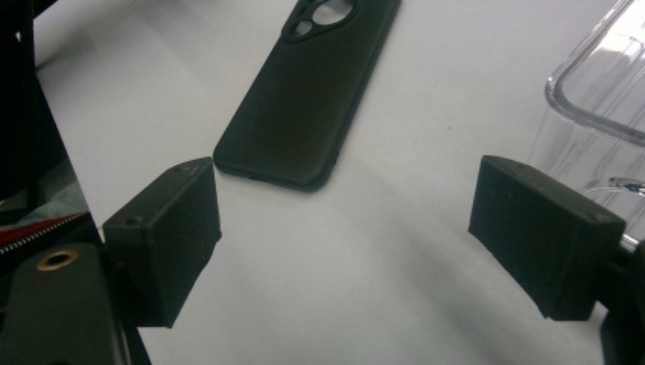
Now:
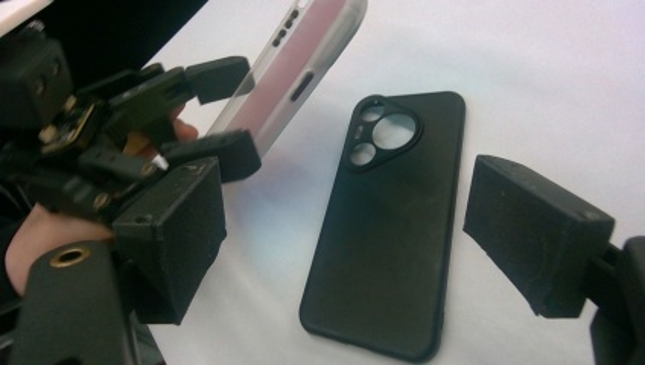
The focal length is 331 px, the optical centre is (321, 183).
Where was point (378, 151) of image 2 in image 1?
[314, 26]
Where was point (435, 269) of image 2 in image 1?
[338, 118]
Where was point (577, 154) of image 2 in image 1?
[482, 39]
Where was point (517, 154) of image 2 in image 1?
[435, 38]
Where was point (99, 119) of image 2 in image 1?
out of view
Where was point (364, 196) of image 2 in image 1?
[293, 62]
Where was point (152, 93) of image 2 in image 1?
out of view
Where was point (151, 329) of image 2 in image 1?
[77, 175]
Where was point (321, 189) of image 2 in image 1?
[259, 62]
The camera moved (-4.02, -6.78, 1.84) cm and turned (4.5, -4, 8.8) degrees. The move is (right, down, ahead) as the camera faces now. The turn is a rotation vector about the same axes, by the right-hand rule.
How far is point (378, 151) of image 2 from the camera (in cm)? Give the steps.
Same point in image 1: (314, 26)
Lens distortion: small
Corrected for the turn = (314, 26) rotated by (-4.5, 4, -8.8) degrees = (316, 58)
Shift in y = 58 − 151 = -93 px
Pixels from centre = 58 − 183 = -125 px
Depth = (focal length × move down − pixels from centre × move ahead) ÷ shift = (331 × (-6.78) − (-125) × 1.84) ÷ (-93) = (-2244.18 − (-230)) ÷ (-93) = -2014.18 ÷ (-93) = 21.7 cm
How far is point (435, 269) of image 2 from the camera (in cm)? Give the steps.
Same point in image 1: (338, 118)
Lens distortion: small
Corrected for the turn = (338, 118) rotated by (-4.5, 4, -8.8) degrees = (353, 141)
Shift in y = 141 − 269 = -128 px
Pixels from centre = 141 − 183 = -42 px
Depth = (focal length × move down − pixels from centre × move ahead) ÷ shift = (331 × (-6.78) − (-42) × 1.84) ÷ (-128) = (-2244.18 − (-77.28)) ÷ (-128) = -2166.9 ÷ (-128) = 16.9 cm
